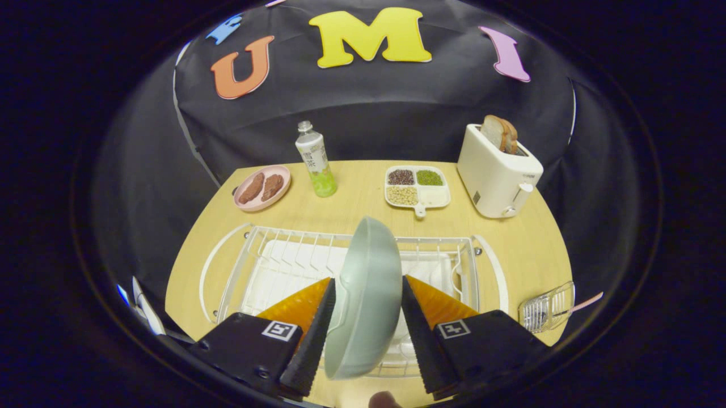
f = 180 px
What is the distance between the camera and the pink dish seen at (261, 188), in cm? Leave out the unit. 52.7
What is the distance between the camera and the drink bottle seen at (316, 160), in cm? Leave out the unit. 38.3
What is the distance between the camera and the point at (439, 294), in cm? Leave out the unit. 10.5
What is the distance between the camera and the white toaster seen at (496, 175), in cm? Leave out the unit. 29.1
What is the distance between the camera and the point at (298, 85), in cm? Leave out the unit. 43.2
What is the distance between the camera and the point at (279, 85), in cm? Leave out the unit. 42.2
